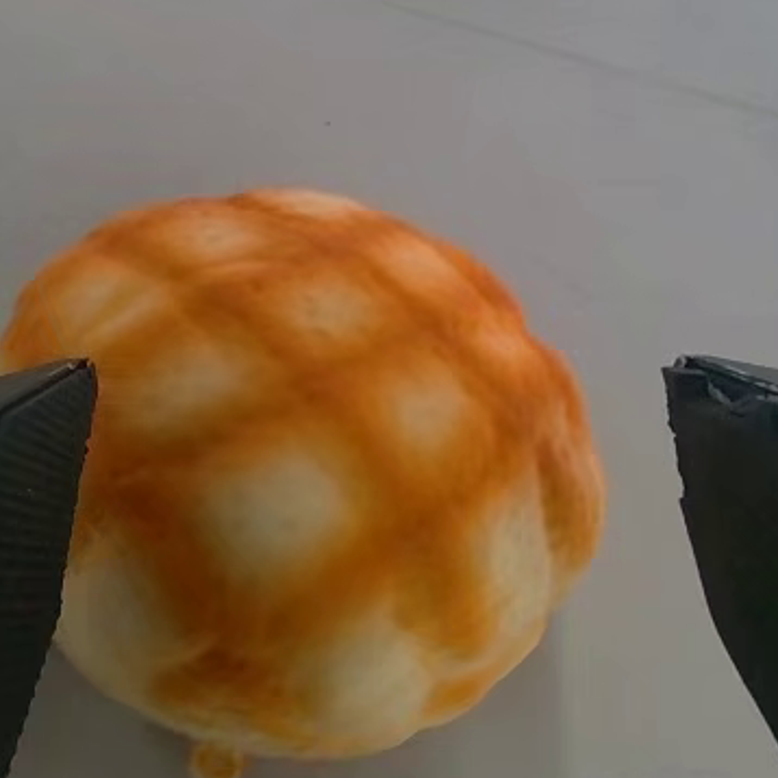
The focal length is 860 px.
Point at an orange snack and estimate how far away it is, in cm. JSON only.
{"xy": [300, 468], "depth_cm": 10.0}
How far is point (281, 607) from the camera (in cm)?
9.6
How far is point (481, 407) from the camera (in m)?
0.111
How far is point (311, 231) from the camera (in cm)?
12.8
